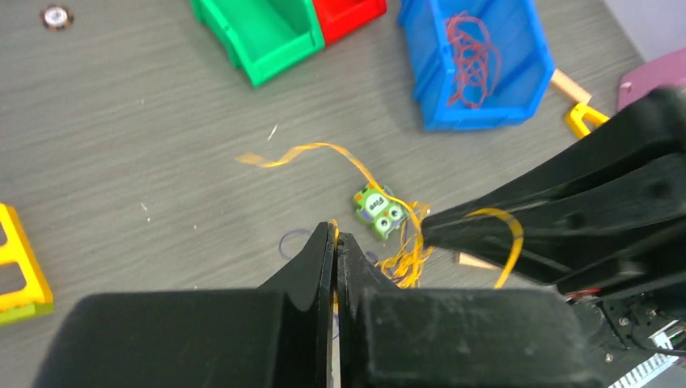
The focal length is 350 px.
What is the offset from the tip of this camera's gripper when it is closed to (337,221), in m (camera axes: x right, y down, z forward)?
(-0.004, 0.017, 0.312)

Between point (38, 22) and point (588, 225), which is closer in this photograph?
point (588, 225)

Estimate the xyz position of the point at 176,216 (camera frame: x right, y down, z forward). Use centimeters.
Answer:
(-20.6, 2.6, 43.1)

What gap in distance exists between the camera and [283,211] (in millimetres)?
453

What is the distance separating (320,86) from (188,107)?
18.4cm

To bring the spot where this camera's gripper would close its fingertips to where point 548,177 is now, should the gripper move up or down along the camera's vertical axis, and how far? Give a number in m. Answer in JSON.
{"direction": "up", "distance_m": 0.027}

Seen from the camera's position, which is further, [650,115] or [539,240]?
[539,240]

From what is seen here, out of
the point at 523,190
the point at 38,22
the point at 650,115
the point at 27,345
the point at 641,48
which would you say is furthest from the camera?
the point at 641,48

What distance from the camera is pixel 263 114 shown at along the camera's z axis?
48.5 centimetres

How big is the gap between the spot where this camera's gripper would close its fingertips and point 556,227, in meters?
0.101

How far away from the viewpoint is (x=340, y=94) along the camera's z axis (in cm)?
51.2

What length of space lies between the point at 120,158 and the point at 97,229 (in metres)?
0.092

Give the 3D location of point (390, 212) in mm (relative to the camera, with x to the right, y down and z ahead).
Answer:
(62, 24, 457)

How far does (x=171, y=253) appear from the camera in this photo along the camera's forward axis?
16.48 inches

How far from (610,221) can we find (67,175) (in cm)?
52.9

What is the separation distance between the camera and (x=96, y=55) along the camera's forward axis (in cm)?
46.9

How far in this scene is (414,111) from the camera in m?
0.524

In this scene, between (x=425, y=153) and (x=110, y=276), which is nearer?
(x=110, y=276)

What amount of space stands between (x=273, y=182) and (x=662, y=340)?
586 mm

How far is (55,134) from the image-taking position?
0.433 meters

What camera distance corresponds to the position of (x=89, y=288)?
39.5 centimetres

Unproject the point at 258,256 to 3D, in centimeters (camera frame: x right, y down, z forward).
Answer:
(-10.5, 7.7, 43.4)

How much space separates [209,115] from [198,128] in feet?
0.076

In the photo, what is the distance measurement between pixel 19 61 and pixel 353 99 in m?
0.441

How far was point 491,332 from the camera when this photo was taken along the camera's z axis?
0.032m

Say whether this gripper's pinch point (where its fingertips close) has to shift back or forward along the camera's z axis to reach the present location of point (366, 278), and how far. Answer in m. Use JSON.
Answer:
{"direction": "back", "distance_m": 0.058}

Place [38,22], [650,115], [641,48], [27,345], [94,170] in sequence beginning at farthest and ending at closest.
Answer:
1. [641,48]
2. [38,22]
3. [94,170]
4. [27,345]
5. [650,115]
